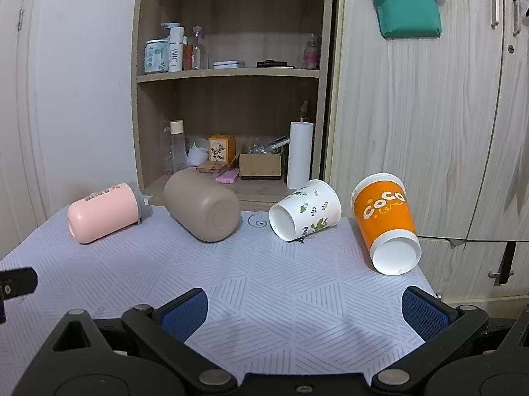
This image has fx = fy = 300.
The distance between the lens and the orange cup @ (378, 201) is 0.38 m.
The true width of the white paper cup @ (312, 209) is 0.06 m.
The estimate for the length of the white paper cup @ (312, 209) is 0.10 m.
